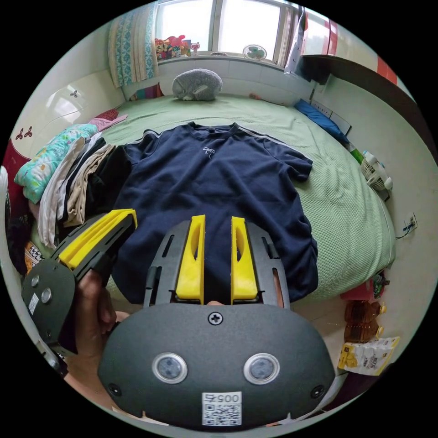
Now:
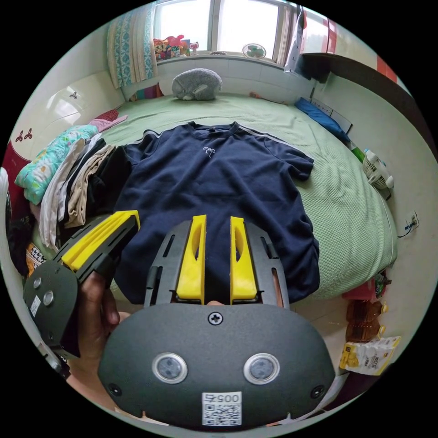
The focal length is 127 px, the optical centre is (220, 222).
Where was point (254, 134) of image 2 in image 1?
[253, 135]
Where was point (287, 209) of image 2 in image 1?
[285, 210]
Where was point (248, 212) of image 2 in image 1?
[247, 212]
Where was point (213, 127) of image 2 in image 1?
[213, 128]
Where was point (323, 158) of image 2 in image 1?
[322, 159]
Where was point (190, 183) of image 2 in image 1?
[189, 183]
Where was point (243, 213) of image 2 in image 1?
[242, 213]
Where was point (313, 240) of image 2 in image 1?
[311, 240]
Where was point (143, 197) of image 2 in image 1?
[142, 197]
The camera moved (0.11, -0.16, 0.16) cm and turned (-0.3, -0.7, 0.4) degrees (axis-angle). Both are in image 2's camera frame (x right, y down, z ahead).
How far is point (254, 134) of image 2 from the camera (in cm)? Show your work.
In image 1: (253, 135)
Lens distortion: too large to triangulate
Depth by eye: about 45.5 cm
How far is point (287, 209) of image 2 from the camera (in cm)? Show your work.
In image 1: (285, 210)
Lens distortion: too large to triangulate
Depth by eye: about 30.0 cm
